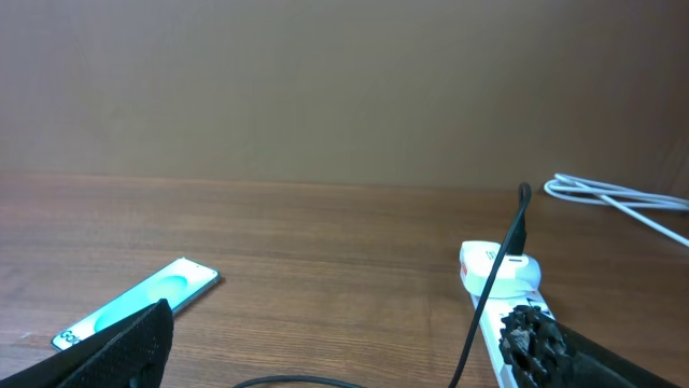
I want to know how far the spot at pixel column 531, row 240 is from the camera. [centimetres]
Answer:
46.2 cm
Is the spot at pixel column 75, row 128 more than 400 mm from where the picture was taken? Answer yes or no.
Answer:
Yes
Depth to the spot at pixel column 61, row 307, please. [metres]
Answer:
0.349 m
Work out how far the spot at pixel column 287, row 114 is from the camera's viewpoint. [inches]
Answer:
23.1 in
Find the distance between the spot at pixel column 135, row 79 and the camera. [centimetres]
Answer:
58.4 cm
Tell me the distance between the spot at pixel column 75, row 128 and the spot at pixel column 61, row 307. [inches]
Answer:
16.6 in
